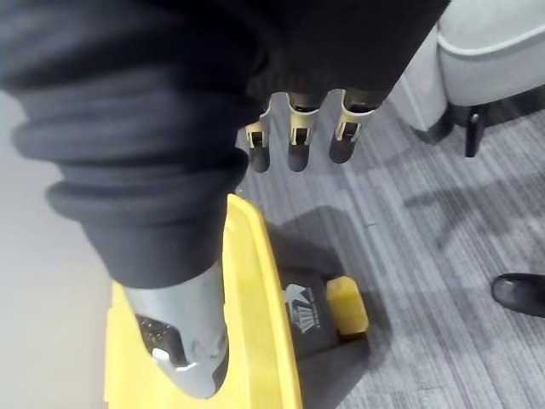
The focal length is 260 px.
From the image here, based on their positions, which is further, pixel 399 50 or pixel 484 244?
pixel 484 244

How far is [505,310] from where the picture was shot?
1.512ft

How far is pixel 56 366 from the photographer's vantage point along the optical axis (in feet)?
1.173

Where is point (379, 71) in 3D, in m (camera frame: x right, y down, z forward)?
(0.033, -0.041, 0.074)

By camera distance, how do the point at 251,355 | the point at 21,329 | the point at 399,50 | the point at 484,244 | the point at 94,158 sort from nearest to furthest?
the point at 94,158 → the point at 399,50 → the point at 251,355 → the point at 21,329 → the point at 484,244

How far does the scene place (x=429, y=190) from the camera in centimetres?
57.6

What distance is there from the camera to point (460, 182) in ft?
1.797

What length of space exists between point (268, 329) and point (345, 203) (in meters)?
0.490

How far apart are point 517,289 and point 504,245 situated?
81mm

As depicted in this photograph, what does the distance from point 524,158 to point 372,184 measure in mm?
284

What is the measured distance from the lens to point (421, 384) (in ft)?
1.629

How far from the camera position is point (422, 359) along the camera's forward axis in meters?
0.506

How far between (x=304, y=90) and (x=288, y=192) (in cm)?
72.1

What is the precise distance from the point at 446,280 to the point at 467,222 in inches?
4.94

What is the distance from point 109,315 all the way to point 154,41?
18.58 inches

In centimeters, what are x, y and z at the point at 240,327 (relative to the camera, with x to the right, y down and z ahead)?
(-2.4, 11.2, 25.5)

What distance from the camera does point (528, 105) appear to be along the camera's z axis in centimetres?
50.9

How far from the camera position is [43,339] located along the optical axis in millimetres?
361

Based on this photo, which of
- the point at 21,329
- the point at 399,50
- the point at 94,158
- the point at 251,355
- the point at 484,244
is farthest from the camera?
the point at 484,244

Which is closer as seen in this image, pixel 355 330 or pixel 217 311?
pixel 217 311

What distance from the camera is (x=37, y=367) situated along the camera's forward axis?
342mm

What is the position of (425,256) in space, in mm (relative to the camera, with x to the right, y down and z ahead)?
(340, 91, 547)

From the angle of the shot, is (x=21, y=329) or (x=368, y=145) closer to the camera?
(x=21, y=329)
